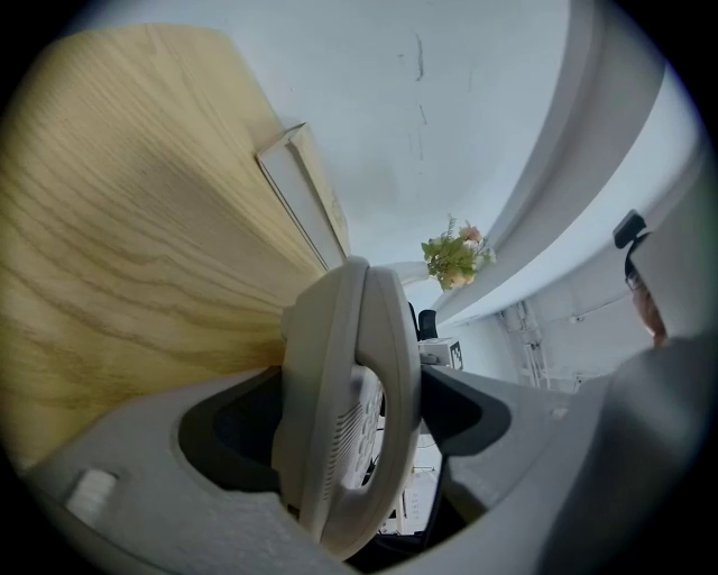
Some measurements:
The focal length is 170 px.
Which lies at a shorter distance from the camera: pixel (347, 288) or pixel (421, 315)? pixel (347, 288)
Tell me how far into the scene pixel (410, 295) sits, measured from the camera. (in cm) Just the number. 121.9
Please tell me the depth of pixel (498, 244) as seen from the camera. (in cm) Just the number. 68.7
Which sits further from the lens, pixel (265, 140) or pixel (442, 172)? pixel (442, 172)
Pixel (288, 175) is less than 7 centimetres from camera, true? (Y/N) N
